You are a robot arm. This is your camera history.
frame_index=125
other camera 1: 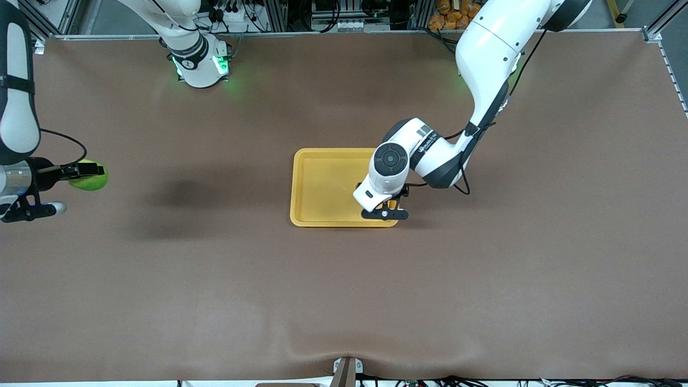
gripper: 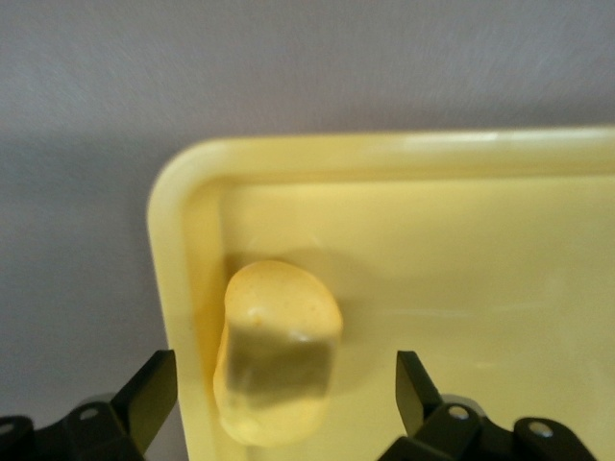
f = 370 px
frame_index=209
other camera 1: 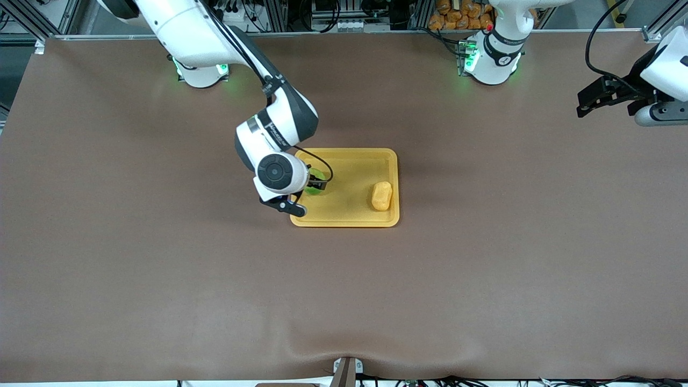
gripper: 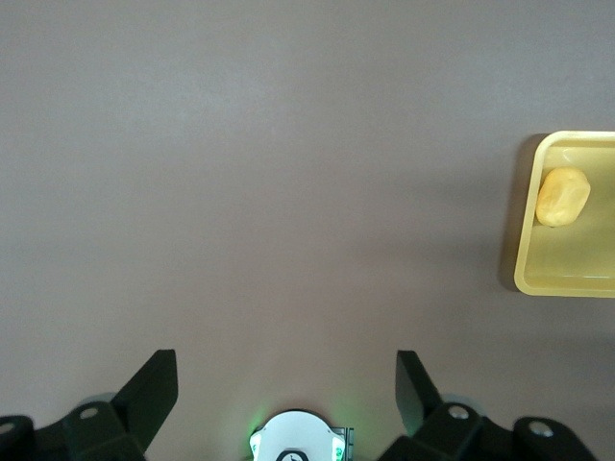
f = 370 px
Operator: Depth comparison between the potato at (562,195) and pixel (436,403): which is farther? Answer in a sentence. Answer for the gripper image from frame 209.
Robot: Seen from the camera, of the potato at (562,195) and pixel (436,403) the further one is the potato at (562,195).
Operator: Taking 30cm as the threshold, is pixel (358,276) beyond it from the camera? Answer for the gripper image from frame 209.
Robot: yes
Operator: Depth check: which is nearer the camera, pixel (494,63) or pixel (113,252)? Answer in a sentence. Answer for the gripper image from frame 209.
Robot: Comparing pixel (494,63) with pixel (113,252), the nearer to the camera is pixel (494,63).
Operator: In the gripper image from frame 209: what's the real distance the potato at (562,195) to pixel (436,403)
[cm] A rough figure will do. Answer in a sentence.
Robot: As the crow flies, the potato at (562,195) to pixel (436,403) is 54cm.
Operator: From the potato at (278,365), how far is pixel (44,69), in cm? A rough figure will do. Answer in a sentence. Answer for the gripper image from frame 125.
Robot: The Euclidean distance from the potato at (278,365) to pixel (44,69) measures 17cm.
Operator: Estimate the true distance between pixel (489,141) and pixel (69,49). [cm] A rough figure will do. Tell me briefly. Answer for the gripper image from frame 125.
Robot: The distance separating pixel (489,141) and pixel (69,49) is roughly 19cm.
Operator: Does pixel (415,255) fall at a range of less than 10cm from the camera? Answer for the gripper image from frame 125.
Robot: no
